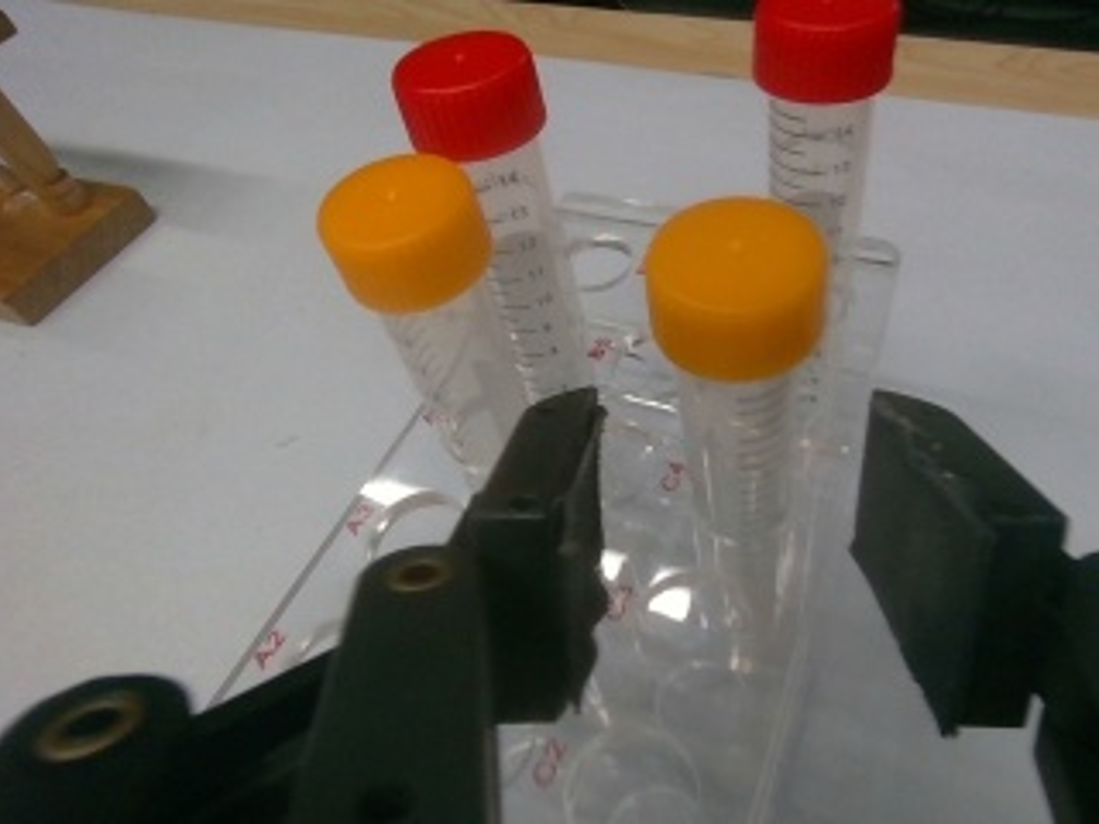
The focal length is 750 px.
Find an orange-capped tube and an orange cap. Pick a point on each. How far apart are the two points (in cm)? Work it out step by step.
Orange-capped tube: at (400, 221), depth: about 9.3 cm
Orange cap: at (736, 248), depth: about 8.2 cm
Gap in the image plane: about 4.1 cm
Depth gap = 9.3 - 8.2 = 1.1 cm
Distance = sqrt(gap in the image plane^2 + depth gap^2) = sqrt(4.1^2 + 1.1^2) = 4.2 cm
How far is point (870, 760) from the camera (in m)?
0.158
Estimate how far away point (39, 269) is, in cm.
27.3
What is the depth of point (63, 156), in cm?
35.5
